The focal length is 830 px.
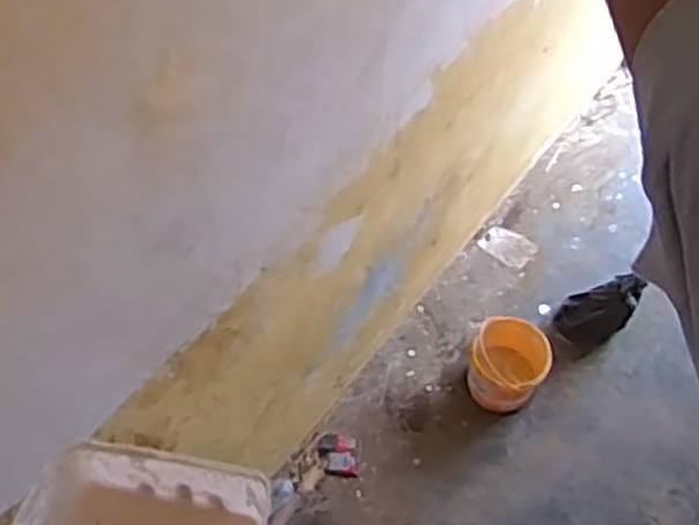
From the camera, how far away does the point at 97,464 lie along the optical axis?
607 millimetres

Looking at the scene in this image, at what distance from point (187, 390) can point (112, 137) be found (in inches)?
19.86

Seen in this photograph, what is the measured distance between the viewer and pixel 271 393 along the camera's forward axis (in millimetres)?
1440

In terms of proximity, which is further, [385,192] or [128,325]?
[385,192]

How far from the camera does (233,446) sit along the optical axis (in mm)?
1406

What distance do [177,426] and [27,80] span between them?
0.663 m

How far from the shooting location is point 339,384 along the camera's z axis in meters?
1.793

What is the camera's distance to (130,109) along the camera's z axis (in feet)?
2.348

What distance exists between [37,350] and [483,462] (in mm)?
1149

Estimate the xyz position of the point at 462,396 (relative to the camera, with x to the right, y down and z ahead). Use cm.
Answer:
(24.5, 29.1, 178.4)

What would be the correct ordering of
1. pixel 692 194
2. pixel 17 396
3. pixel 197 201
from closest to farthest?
pixel 692 194 < pixel 17 396 < pixel 197 201

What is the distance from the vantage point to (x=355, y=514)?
165.5 cm

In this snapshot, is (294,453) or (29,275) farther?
(294,453)

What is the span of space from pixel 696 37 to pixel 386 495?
1559 millimetres

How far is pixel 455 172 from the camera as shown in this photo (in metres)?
1.645

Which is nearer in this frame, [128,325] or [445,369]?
[128,325]

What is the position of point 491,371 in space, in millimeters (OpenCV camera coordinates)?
(282, 217, 1638)

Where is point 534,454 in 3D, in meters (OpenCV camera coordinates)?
(0.385, 0.401, 1.717)

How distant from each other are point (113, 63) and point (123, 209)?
0.536ft

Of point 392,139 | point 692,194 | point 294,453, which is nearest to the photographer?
point 692,194

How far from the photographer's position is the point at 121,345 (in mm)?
919

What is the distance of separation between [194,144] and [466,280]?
1210 mm

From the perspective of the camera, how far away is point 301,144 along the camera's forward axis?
1.013m
